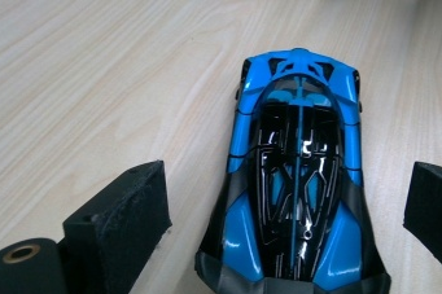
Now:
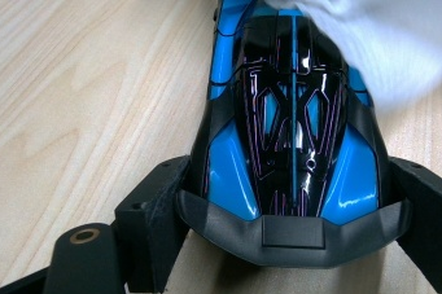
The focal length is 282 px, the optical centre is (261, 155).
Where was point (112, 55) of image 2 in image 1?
[149, 111]
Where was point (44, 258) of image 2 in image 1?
hidden
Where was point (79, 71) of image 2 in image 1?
[122, 124]
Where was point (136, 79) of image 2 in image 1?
[168, 134]
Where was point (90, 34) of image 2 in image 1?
[133, 92]
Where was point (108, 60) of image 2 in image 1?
[146, 116]
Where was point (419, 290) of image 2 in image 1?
out of view
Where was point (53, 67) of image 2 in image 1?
[101, 120]
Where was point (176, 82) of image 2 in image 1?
[201, 138]
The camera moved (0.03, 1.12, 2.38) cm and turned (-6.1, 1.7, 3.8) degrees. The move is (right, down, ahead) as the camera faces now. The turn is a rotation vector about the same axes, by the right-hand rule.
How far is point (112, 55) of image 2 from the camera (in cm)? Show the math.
In image 1: (149, 111)
Lens distortion: small
With the camera's turn undone = (149, 111) rotated by (6.1, -1.7, -3.8) degrees = (133, 87)
Disparity in y = 87 - 55 = 32 px
Pixels from centre = 87 - 155 = -68 px
Depth = (focal length × move down - pixels from centre × move ahead) / disparity = (282 × 1.12 - (-68) × 2.38) / 32 = (315.84 - (-161.84)) / 32 = 477.68 / 32 = 14.9 cm
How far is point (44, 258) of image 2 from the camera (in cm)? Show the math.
In image 1: hidden, so can't triangulate
Depth ≈ 10.3 cm
